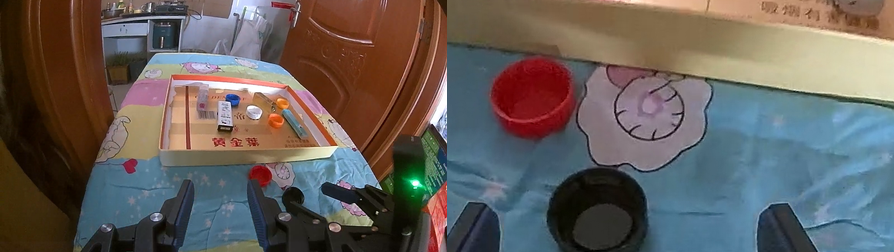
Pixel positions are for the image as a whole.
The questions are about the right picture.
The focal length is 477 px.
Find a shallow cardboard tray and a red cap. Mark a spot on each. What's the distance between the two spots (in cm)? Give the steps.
Shallow cardboard tray: pixel (641, 37), depth ≈ 17.1 cm
Red cap: pixel (533, 95), depth ≈ 17.7 cm
Offset across the image ≈ 4.6 cm
Depth offset = 17.7 − 17.1 = 0.6 cm
Total distance = √(offset across the image² + depth offset²) = √(4.6² + 0.6²) = 4.6 cm
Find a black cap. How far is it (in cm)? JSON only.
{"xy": [597, 226], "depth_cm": 14.1}
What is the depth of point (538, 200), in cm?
15.1
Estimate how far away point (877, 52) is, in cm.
14.8
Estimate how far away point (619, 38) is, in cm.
17.5
